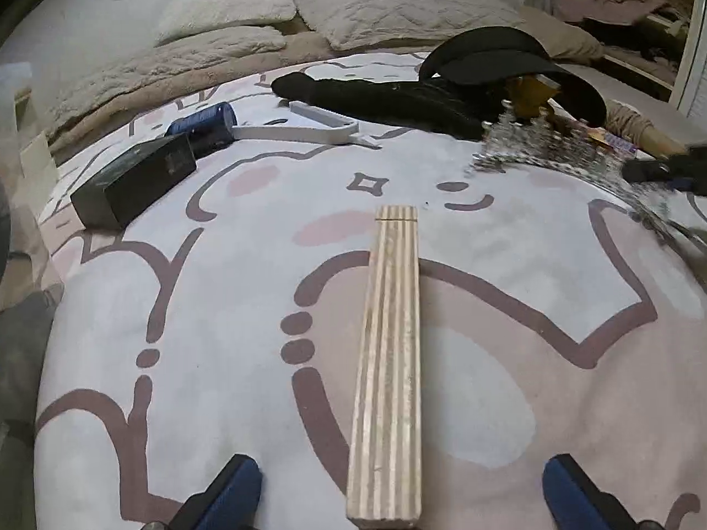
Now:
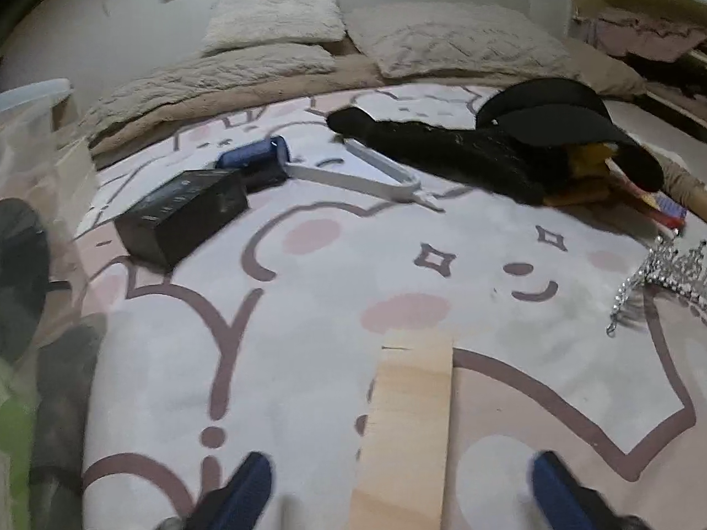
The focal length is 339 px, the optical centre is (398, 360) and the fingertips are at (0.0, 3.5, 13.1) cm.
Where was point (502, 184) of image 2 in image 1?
[441, 125]
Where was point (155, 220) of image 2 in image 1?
[106, 184]
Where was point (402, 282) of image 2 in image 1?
[334, 205]
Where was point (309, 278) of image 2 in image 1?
[247, 213]
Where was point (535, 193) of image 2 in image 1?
[473, 128]
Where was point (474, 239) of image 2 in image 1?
[408, 166]
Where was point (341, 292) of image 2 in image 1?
[276, 218]
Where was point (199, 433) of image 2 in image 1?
[135, 357]
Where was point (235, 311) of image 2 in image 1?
[176, 249]
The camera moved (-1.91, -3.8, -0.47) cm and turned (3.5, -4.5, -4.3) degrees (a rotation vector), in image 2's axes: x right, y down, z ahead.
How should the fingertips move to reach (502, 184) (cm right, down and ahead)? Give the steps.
Same point in image 1: (441, 125)
Lens distortion: too large to triangulate
Depth ≈ 26.4 cm
Right of the camera ≈ 9.3 cm
Down from the camera ≈ -15.8 cm
Offset = (right, down, depth) - fingertips = (9.3, -15.8, 26.4) - (0.0, 3.5, 13.1) = (9.3, -19.3, 13.3) cm
Would closing now pinch that exact spot? no
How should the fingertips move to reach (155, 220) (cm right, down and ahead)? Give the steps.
Same point in image 1: (106, 184)
Lens distortion: too large to triangulate
Depth ≈ 19.5 cm
Right of the camera ≈ -18.8 cm
Down from the camera ≈ -10.8 cm
Offset = (right, down, depth) - fingertips = (-18.8, -10.8, 19.5) - (0.0, 3.5, 13.1) = (-18.8, -14.3, 6.4) cm
Would closing now pinch that exact spot? no
